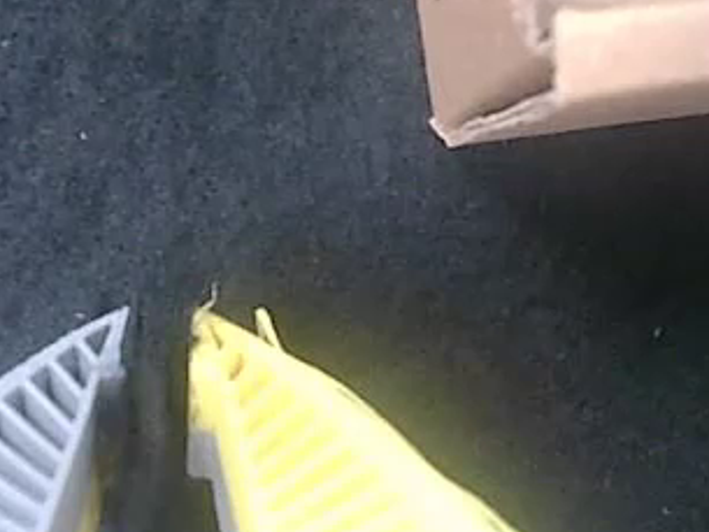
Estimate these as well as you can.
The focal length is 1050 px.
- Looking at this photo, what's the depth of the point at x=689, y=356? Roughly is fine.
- About 14 centimeters
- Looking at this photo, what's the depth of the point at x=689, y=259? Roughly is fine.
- About 14 centimeters
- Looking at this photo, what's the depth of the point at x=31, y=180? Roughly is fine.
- About 13 centimeters
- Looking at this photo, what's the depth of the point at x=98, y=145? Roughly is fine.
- About 14 centimeters
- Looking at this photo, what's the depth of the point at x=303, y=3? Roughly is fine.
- About 14 centimeters
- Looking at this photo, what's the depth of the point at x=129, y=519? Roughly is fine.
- About 13 centimeters
